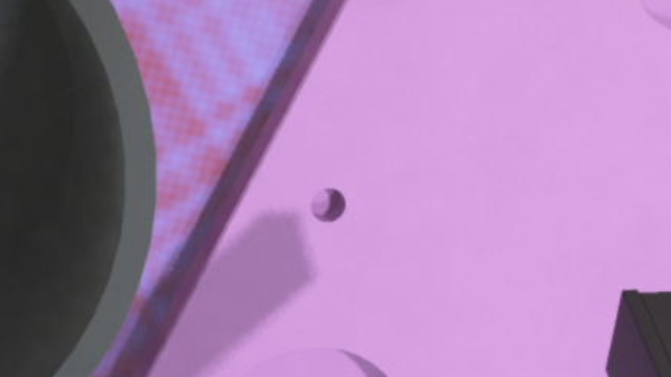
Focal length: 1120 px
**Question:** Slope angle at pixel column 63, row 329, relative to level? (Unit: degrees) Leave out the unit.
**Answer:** 88

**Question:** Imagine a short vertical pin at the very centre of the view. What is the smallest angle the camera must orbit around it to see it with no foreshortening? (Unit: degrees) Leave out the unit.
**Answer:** 68

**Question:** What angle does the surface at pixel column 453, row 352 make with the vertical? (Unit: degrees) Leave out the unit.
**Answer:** 90

